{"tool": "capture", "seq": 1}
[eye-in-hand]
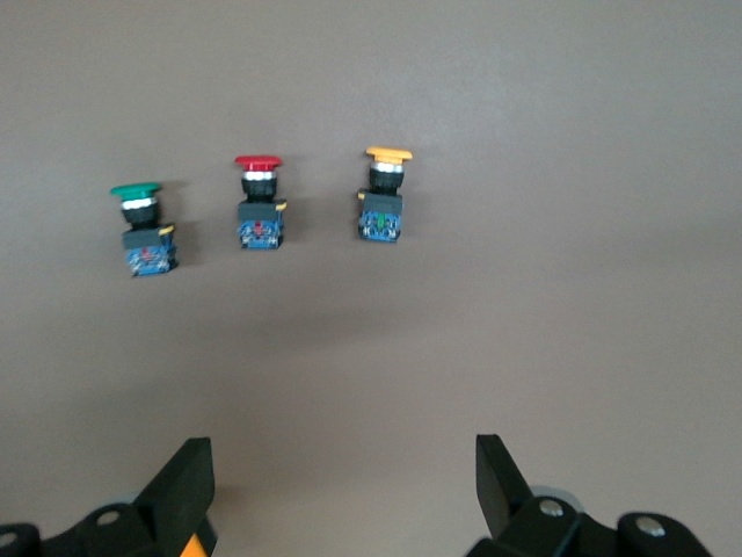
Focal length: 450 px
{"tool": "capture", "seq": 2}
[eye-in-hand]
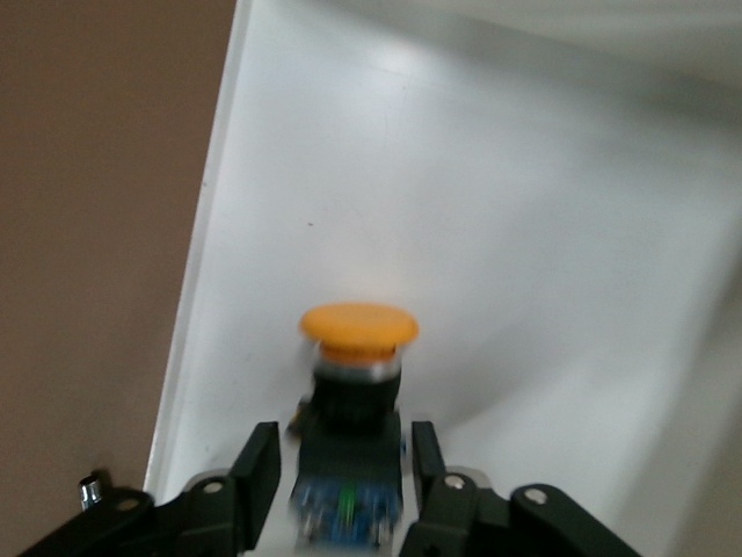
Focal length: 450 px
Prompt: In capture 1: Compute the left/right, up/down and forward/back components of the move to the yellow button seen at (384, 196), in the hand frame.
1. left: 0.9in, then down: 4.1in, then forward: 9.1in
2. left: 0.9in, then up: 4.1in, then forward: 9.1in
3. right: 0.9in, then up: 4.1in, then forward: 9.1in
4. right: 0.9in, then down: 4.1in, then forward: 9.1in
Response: 3.

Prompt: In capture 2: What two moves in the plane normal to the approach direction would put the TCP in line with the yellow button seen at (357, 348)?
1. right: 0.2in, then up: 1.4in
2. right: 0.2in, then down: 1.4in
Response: 1.

